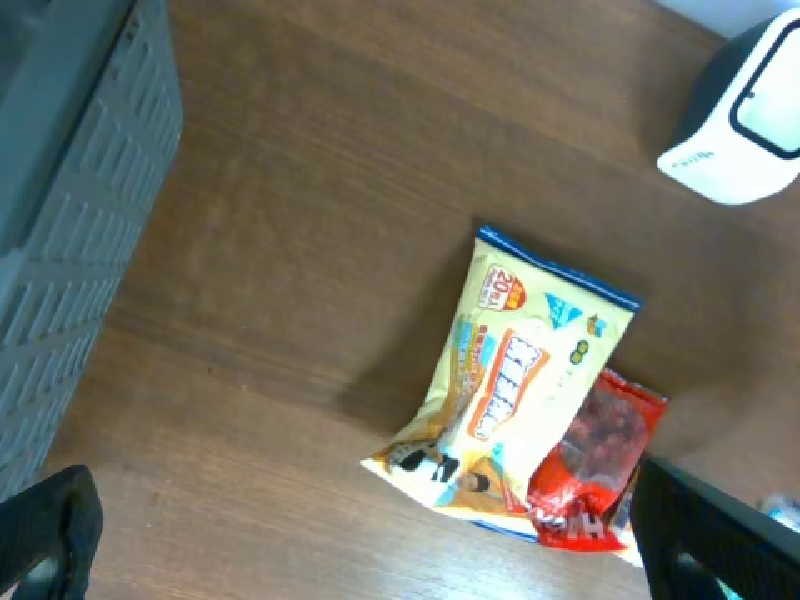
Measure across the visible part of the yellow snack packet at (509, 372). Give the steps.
True size ≈ 20.8 cm
Endpoints: (442, 512), (561, 267)
Size in pixels = sqrt((561 - 442)^2 + (512 - 267)^2) = 272 px
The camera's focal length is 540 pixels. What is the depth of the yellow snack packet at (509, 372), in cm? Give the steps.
Distance from the camera = focal length * true size / size in pixels = 540 * 20.8 / 272 = 41.3 cm
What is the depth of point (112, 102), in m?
0.211
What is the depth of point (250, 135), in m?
0.420
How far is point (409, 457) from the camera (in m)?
0.393
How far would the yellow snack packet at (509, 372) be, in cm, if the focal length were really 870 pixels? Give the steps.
Distance from the camera = focal length * true size / size in pixels = 870 * 20.8 / 272 = 66.5 cm
